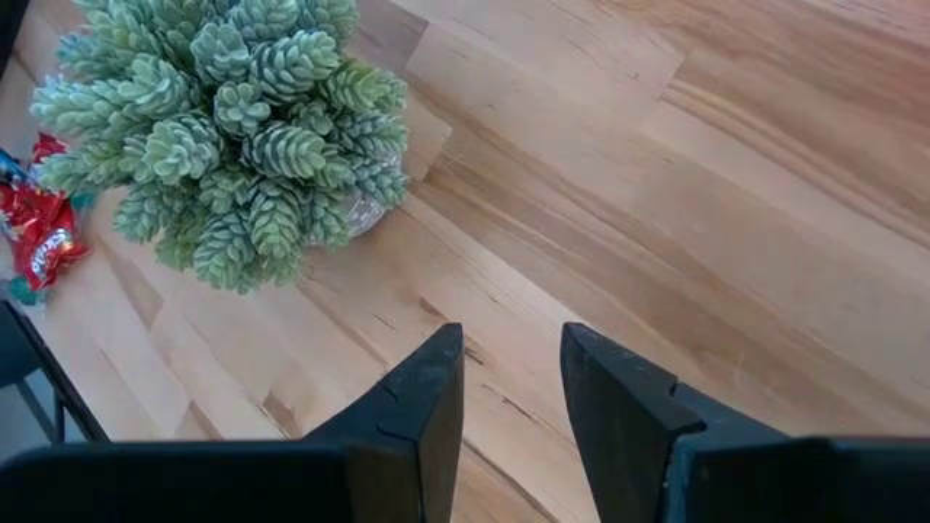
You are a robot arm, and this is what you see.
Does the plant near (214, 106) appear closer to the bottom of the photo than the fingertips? no
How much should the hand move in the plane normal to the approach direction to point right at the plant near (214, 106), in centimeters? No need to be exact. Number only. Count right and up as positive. [-11, 5]
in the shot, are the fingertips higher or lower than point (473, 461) higher
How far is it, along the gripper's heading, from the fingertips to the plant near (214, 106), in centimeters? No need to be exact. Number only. 9
